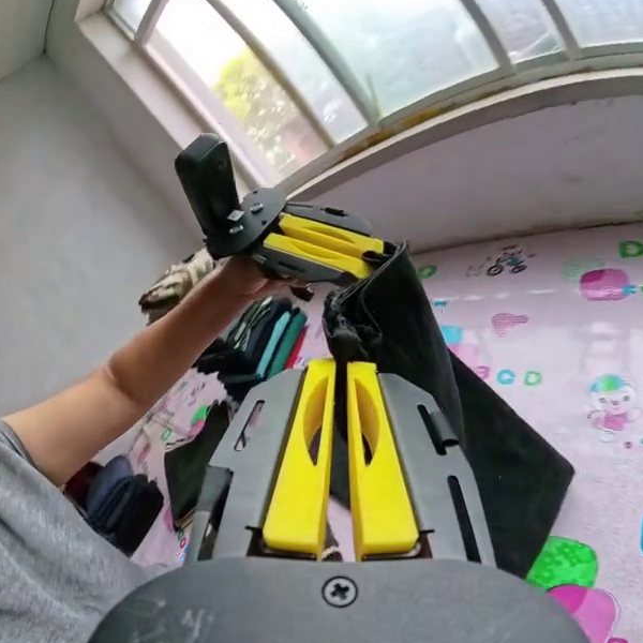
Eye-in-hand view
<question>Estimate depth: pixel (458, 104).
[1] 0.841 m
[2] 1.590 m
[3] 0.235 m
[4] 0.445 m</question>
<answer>1</answer>
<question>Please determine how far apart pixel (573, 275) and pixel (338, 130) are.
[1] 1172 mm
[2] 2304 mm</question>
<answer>1</answer>
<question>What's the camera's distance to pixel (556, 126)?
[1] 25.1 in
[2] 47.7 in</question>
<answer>1</answer>
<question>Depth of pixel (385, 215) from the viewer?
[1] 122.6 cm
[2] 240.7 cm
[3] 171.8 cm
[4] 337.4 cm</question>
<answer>1</answer>
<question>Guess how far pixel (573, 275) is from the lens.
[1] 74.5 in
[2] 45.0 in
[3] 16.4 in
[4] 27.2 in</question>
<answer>4</answer>
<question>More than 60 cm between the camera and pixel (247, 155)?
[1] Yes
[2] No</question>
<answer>1</answer>
